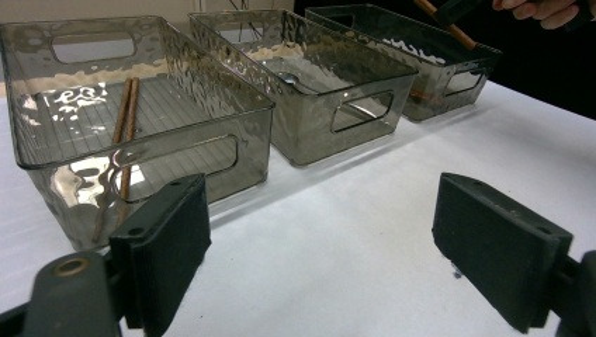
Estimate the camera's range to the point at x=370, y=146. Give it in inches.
About 13.3 inches.
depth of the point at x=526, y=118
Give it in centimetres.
About 44.4 centimetres.
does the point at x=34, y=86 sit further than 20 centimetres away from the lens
Yes.
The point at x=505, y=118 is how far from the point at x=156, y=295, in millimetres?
Just about 505 millimetres.
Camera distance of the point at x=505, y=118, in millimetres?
Its depth is about 435 millimetres.
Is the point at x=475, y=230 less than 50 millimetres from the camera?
No.
